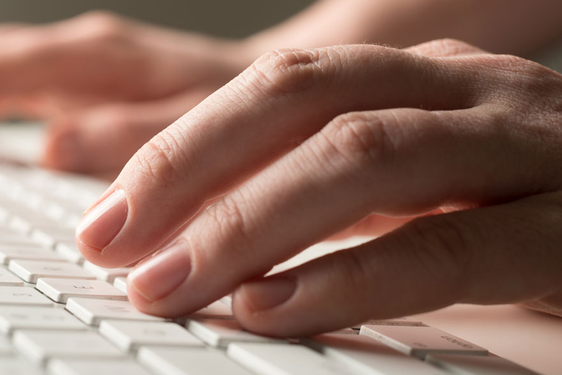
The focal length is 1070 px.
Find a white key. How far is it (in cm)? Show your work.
Pixel: (420, 340)
Edges: (359, 332), (486, 351)
Apparent size = √((486 - 359)² + (351 - 332)²) = 128 px
True size ≈ 1.9 cm
Distance from the camera = focal length · true size / apparent size = 1070 · 1.9 / 128 = 15.9 cm
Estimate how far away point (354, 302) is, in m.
0.156
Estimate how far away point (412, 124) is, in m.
0.162
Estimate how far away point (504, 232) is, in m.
0.161
